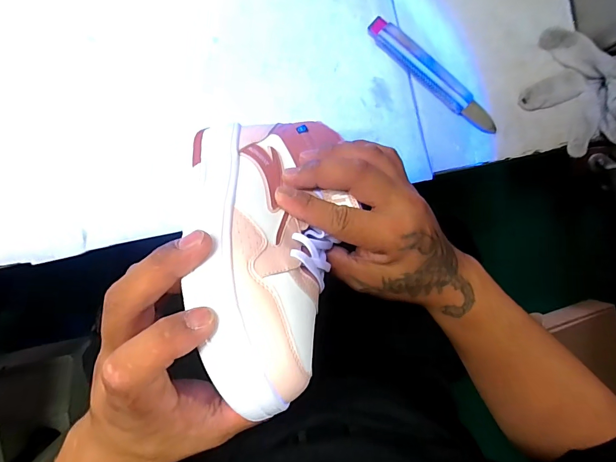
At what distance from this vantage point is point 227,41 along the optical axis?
0.369 m

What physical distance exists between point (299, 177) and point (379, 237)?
0.071 meters

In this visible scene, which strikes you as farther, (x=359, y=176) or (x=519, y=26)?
(x=519, y=26)

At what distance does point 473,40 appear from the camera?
0.378 metres

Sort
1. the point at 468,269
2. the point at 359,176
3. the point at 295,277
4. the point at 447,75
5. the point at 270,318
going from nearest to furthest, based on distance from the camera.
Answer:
the point at 270,318 → the point at 295,277 → the point at 359,176 → the point at 468,269 → the point at 447,75

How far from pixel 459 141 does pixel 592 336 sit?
45.68 inches

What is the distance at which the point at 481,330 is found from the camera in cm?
28.1

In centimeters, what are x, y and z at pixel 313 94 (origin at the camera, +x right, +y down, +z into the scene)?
(0.6, -13.9, 37.4)

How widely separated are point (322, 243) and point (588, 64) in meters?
0.360

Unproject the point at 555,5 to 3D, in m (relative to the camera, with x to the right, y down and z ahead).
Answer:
(0.269, -0.245, 0.381)

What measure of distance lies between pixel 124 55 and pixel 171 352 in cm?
30.8

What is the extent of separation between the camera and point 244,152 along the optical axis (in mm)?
280

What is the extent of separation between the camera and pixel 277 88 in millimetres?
373

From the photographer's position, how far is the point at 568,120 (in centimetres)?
38.3

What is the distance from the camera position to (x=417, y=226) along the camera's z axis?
0.804 ft

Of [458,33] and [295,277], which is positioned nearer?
[295,277]

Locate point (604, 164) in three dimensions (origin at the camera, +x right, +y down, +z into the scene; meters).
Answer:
(0.866, -0.193, 1.012)

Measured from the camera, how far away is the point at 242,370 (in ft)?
0.608

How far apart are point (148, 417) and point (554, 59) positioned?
0.486 metres

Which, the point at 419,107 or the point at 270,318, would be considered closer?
the point at 270,318

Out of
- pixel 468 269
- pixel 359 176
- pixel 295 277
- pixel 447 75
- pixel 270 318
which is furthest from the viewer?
pixel 447 75

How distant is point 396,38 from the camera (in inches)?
14.24

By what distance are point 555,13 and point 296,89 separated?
0.297 m
